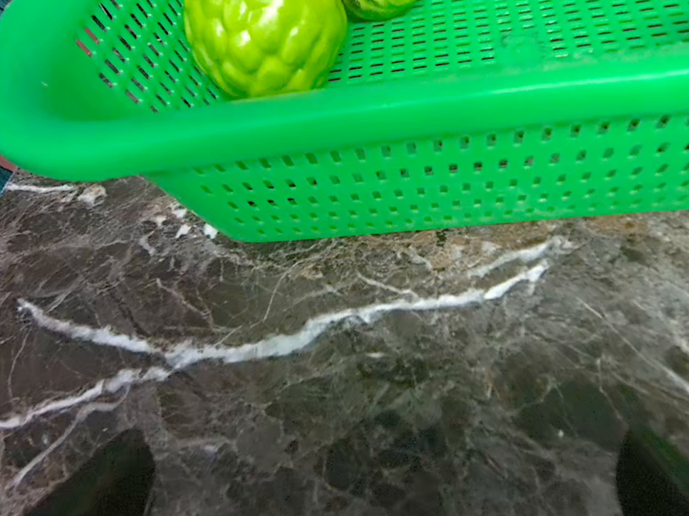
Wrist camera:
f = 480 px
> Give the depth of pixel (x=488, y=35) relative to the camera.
234 mm
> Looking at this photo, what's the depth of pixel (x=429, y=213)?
173 mm
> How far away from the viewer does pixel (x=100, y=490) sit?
90 mm
